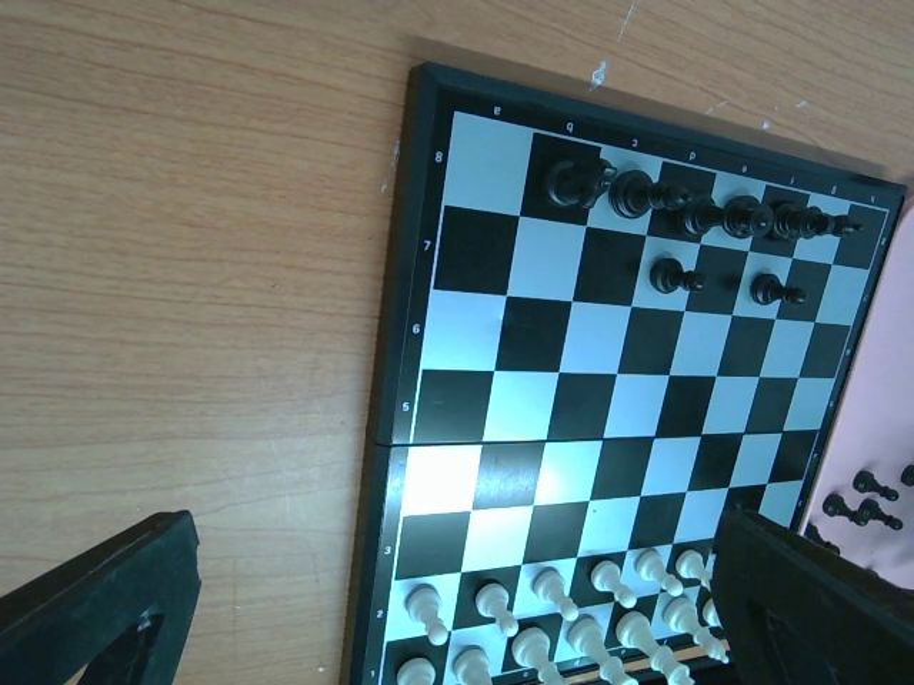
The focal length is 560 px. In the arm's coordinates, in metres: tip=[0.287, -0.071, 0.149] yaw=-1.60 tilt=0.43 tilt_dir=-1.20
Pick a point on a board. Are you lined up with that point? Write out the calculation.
Board: pixel (573, 417)
Where the gripper would land: (318, 346)
Offset right in the picture ~ 0.108 m
Offset up in the picture ~ -0.041 m
Picture right, in the arm's axes = (cos(yaw), sin(yaw)) = (cos(-1.60), sin(-1.60)) = (-0.029, -1.000)
Picture up, in the arm's axes = (-sin(yaw), cos(yaw)) = (1.000, -0.029)
Move = offset right * picture right + offset up * picture up = 0.108 * (-0.029, -1.000) + (-0.041) * (1.000, -0.029) = (-0.044, -0.107) m
Target = tip + move = (0.287, -0.071) + (-0.044, -0.107) = (0.243, -0.178) m
Distance to move = sqrt((-0.044)**2 + (-0.107)**2) = 0.116 m
Lined up (within 0.02 m)? 0.116 >= 0.02, so no
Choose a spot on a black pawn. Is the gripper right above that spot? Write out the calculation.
Black pawn: pixel (667, 274)
Where the gripper would land: (318, 346)
Offset right in the picture ~ 0.148 m
Offset up in the picture ~ 0.023 m
Picture right, in the arm's axes = (cos(yaw), sin(yaw)) = (cos(-1.60), sin(-1.60)) = (-0.029, -1.000)
Picture up, in the arm's axes = (-sin(yaw), cos(yaw)) = (1.000, -0.029)
Move = offset right * picture right + offset up * picture up = 0.148 * (-0.029, -1.000) + 0.023 * (1.000, -0.029) = (0.019, -0.149) m
Target = tip + move = (0.287, -0.071) + (0.019, -0.149) = (0.306, -0.220) m
Distance to move = sqrt(0.019**2 + (-0.149)**2) = 0.150 m
Lined up (within 0.02 m)? 0.150 >= 0.02, so no
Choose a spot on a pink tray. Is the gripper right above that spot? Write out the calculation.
Pink tray: pixel (874, 424)
Where the gripper would land: (318, 346)
Offset right in the picture ~ 0.360 m
Offset up in the picture ~ -0.091 m
Picture right, in the arm's axes = (cos(yaw), sin(yaw)) = (cos(-1.60), sin(-1.60)) = (-0.029, -1.000)
Picture up, in the arm's axes = (-sin(yaw), cos(yaw)) = (1.000, -0.029)
Move = offset right * picture right + offset up * picture up = 0.360 * (-0.029, -1.000) + (-0.091) * (1.000, -0.029) = (-0.101, -0.357) m
Target = tip + move = (0.287, -0.071) + (-0.101, -0.357) = (0.186, -0.428) m
Distance to move = sqrt((-0.101)**2 + (-0.357)**2) = 0.371 m
Lined up (within 0.02 m)? 0.371 >= 0.02, so no
